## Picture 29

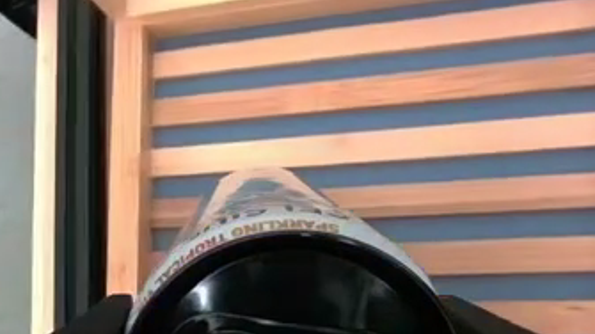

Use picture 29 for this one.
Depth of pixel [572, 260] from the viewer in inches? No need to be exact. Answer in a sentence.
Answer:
From the lens, pixel [572, 260] is about 10 in away.
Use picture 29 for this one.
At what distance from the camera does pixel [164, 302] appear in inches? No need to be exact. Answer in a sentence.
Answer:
The camera is separated from pixel [164, 302] by 3 in.
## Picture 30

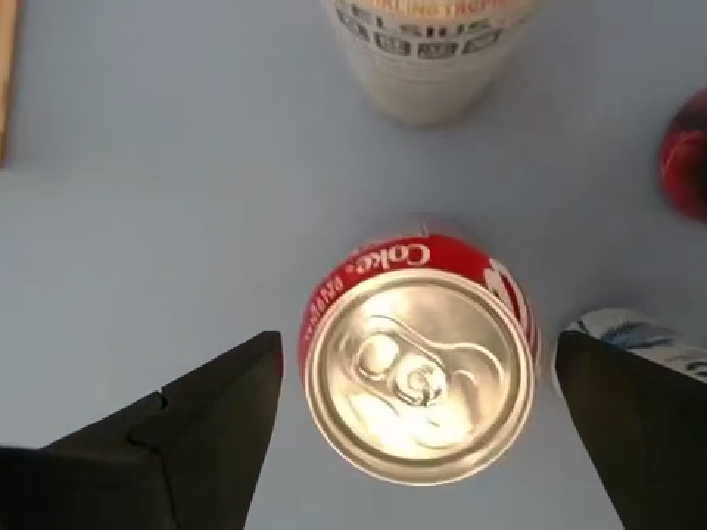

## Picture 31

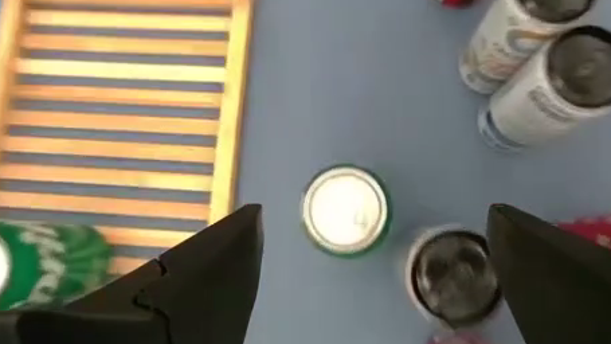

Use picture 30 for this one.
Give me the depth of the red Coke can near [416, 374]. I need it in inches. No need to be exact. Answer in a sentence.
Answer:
The distance between the lens and the red Coke can near [416, 374] is 4 in.
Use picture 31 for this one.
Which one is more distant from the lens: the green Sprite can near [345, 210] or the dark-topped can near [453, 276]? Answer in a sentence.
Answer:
Depth comparison of the green Sprite can near [345, 210] and the dark-topped can near [453, 276]: the farther is the green Sprite can.
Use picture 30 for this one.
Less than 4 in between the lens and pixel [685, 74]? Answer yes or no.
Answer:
no
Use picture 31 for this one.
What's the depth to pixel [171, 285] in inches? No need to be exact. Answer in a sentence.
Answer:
The distance between the camera and pixel [171, 285] comes out to 3 in.
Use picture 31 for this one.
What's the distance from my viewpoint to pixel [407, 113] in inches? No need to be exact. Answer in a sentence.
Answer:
Along the camera's viewing axis, pixel [407, 113] is 16 in out.
